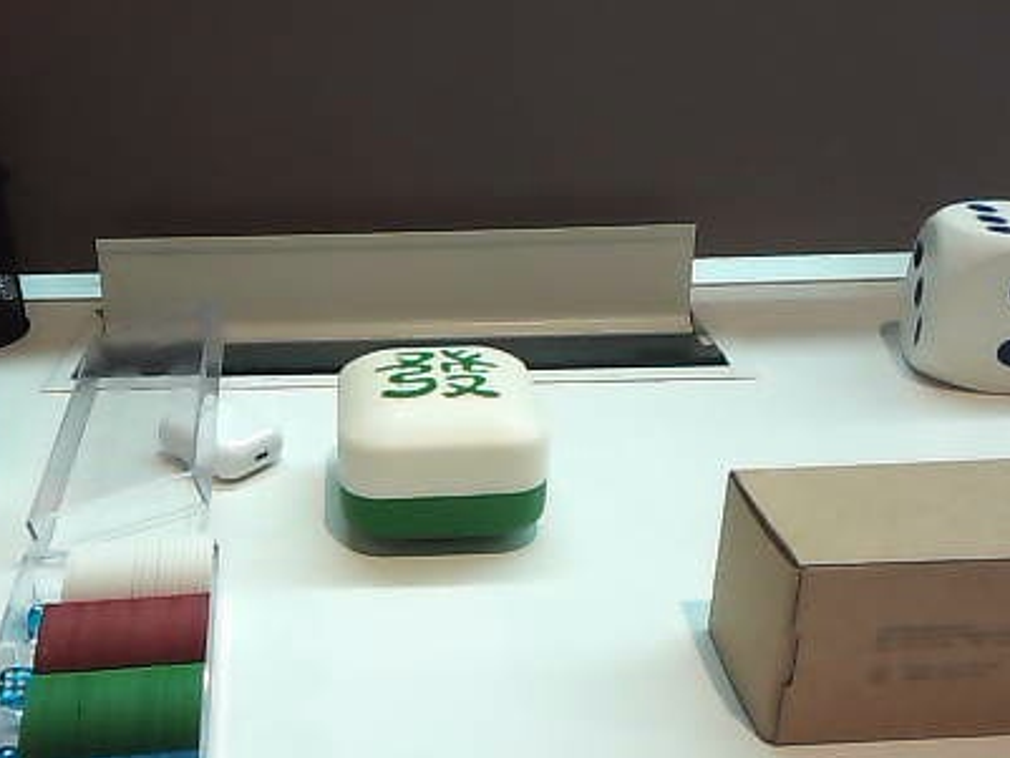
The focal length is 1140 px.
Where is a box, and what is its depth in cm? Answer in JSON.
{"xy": [928, 598], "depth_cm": 34.6}
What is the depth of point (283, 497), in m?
0.525
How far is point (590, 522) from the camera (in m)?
0.495
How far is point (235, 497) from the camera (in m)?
0.527
